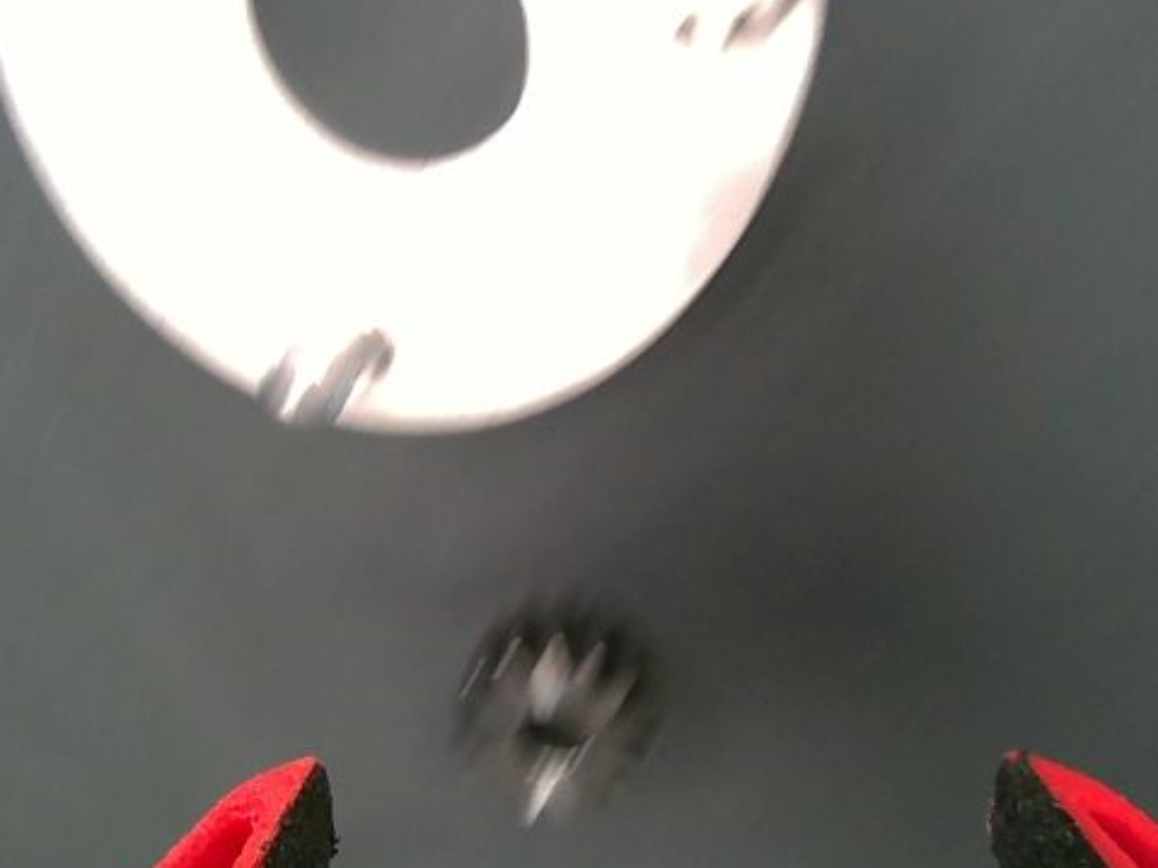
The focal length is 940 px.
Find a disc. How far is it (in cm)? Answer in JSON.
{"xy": [119, 165], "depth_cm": 16.4}
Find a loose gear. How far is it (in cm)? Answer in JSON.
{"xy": [557, 697], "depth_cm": 18.8}
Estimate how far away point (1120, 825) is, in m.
0.082
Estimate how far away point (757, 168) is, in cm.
15.6
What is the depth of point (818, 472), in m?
0.187
